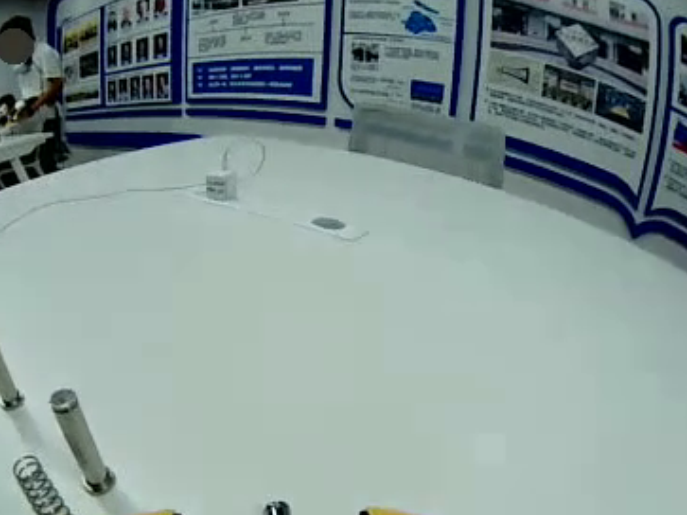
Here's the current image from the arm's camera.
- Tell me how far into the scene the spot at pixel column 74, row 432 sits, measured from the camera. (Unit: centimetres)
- ~11.8cm
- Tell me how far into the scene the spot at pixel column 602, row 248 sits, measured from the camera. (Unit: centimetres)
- ~65.4cm
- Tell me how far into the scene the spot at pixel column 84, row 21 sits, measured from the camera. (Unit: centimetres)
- ~289.8cm
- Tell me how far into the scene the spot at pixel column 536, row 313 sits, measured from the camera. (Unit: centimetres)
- ~36.1cm
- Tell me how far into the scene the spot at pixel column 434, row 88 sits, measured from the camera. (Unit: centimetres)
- ~196.7cm
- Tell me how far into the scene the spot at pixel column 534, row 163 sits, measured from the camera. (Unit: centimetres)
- ~185.9cm
